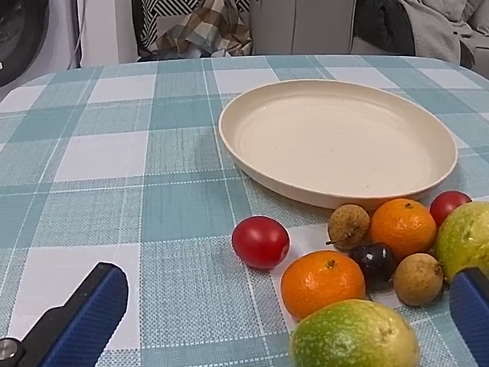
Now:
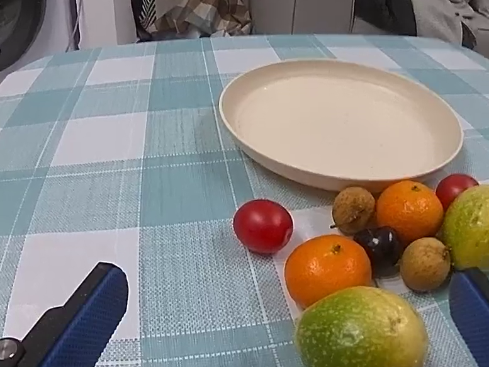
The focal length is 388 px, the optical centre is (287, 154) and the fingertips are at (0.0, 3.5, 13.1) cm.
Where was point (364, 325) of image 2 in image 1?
[356, 336]
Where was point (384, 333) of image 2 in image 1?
[375, 343]
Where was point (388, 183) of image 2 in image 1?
[383, 201]
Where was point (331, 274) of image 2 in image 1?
[326, 288]
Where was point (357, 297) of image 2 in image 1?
[350, 309]
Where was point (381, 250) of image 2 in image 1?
[375, 265]
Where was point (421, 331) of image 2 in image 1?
[413, 343]
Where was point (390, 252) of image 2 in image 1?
[384, 268]
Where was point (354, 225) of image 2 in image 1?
[348, 242]
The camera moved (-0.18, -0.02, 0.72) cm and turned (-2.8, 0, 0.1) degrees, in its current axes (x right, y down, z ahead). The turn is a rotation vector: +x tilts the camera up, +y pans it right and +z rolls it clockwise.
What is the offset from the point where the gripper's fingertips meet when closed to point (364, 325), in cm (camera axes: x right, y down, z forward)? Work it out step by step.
In image 1: (356, 336)
Lens distortion: too large to triangulate
Estimated depth ≈ 12.5 cm
Right of the camera ≈ 2.7 cm
Down from the camera ≈ 6.0 cm
From the fingertips = (right, down, depth) − fingertips = (2.7, 6.0, 12.5) − (0.0, 3.5, 13.1) = (2.7, 2.5, -0.6) cm
Is that point where the fingertips would close? no
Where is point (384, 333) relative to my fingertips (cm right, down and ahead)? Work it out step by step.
In image 1: (375, 343)
Lens distortion: too large to triangulate
Estimated depth ≈ 12.2 cm
Right of the camera ≈ 3.4 cm
Down from the camera ≈ 6.2 cm
From the fingertips = (right, down, depth) − fingertips = (3.4, 6.2, 12.2) − (0.0, 3.5, 13.1) = (3.4, 2.7, -0.9) cm
Is that point where the fingertips would close? no
